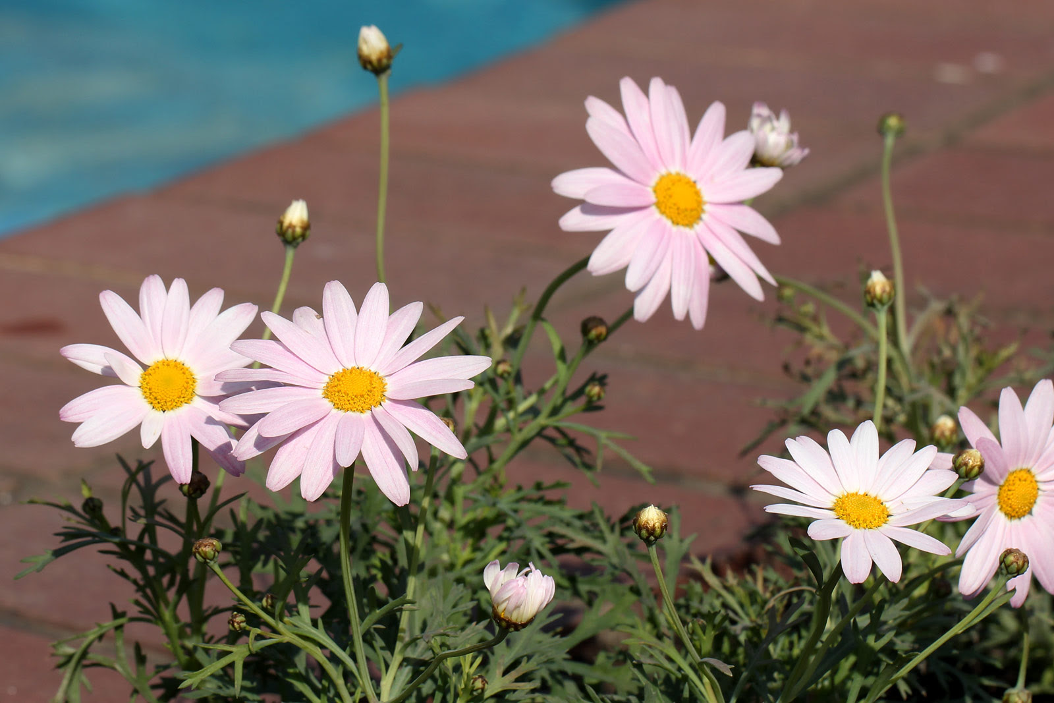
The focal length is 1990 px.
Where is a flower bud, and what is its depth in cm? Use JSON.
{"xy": [516, 593], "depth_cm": 35.2}
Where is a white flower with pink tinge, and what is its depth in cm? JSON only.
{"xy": [348, 392], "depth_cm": 36.8}
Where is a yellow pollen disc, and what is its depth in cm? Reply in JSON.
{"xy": [356, 389], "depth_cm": 36.8}
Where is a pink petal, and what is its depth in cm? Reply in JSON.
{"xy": [639, 118], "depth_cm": 42.5}
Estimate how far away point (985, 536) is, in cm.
38.5
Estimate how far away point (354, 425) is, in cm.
36.3
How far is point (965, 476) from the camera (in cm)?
37.7
